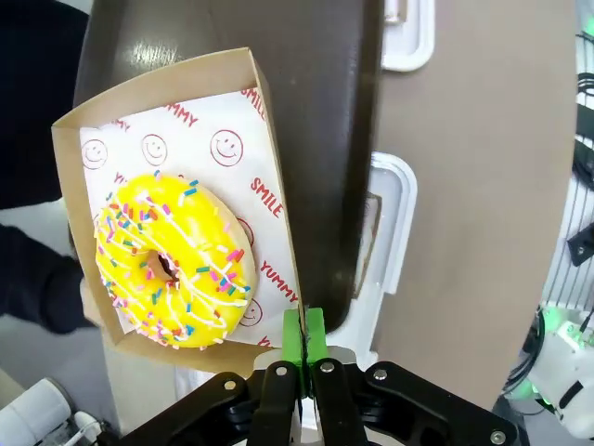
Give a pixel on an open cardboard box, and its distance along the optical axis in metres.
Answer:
[259, 139], 0.158 metres

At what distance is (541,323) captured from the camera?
0.53m

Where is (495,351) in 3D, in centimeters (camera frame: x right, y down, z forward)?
(32.1, 20.0, 45.0)

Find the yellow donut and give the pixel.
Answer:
(171,261)

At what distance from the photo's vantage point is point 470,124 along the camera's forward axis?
398 mm

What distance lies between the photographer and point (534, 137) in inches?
14.94

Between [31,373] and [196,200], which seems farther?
[31,373]

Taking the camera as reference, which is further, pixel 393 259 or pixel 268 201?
pixel 393 259

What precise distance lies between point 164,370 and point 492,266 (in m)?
1.85

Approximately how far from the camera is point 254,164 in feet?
0.53

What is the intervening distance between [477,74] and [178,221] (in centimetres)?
43.5

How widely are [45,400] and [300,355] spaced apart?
9.539 feet

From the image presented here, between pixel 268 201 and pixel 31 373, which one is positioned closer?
pixel 268 201

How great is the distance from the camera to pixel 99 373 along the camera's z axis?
1887 millimetres

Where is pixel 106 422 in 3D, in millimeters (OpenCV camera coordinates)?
(-1463, 1500, 1987)

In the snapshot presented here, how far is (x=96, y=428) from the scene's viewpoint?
191.4 centimetres

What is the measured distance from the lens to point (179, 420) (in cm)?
7.8

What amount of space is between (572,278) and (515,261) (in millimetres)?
287

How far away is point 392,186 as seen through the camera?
1.368ft
